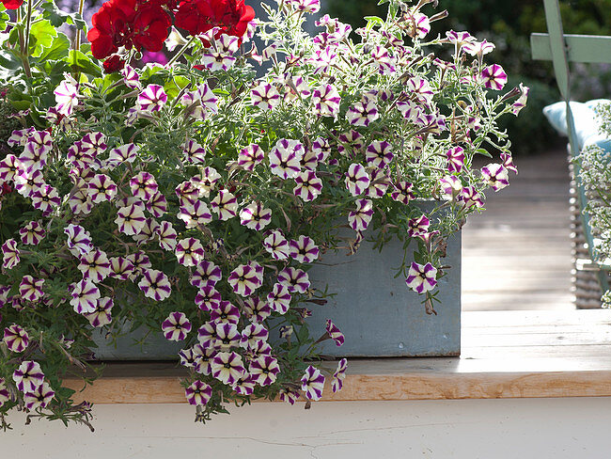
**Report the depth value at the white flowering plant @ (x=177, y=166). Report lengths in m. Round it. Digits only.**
1.50

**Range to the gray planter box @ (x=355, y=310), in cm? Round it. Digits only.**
159

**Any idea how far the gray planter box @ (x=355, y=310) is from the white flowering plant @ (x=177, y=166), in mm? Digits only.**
248

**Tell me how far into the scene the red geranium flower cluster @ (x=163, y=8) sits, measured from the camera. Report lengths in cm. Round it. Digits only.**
150

